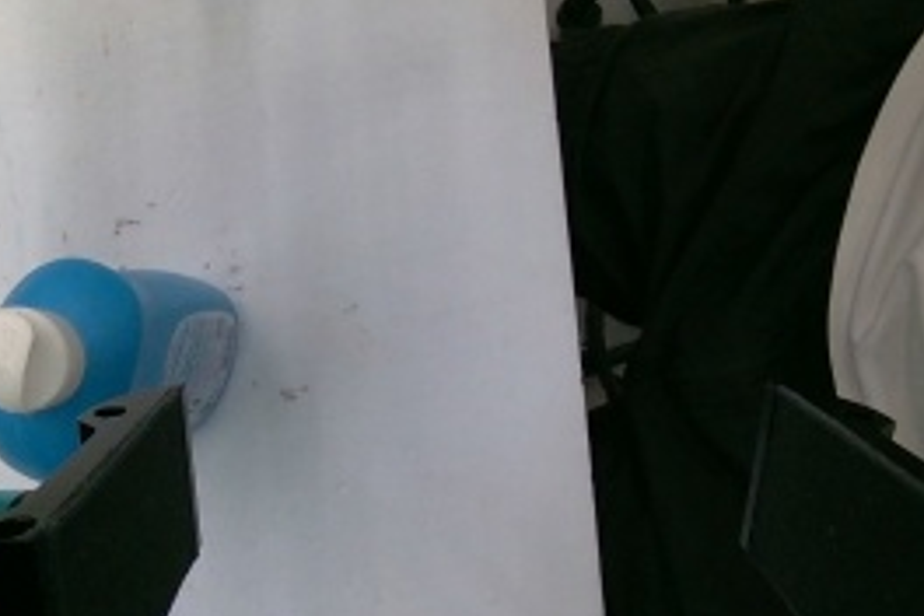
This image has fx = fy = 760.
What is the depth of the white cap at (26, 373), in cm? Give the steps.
True size ≈ 3.1 cm
Endpoints: (26, 309), (26, 411)
Size in pixels = 411 - 309 = 102 px
Depth = focal length · true size / size in pixels = 760 · 3.1 / 102 = 23.1 cm
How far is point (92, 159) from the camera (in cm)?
41.6
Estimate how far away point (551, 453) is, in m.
0.429
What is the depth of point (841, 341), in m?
0.405
